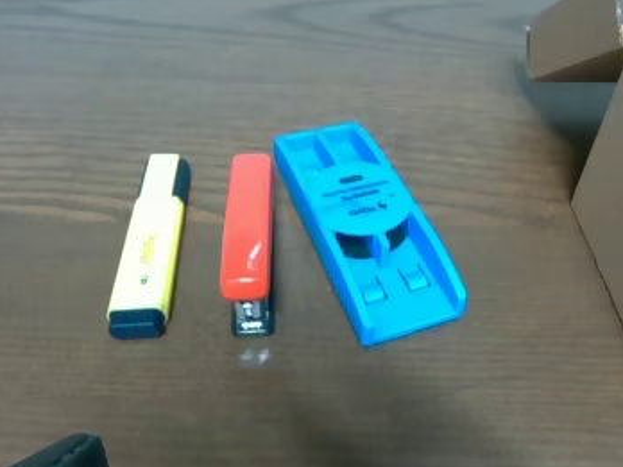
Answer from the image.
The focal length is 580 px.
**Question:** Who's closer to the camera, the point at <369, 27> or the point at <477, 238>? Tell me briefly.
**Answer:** The closer one is the point at <477, 238>.

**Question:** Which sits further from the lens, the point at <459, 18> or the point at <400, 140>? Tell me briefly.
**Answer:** That would be the point at <459, 18>.

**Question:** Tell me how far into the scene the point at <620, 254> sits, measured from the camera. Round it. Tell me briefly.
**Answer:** Roughly 27 cm.

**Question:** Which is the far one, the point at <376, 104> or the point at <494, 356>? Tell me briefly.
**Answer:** It's the point at <376, 104>.

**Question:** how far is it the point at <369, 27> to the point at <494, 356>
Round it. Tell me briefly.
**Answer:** I'd say 32 cm.

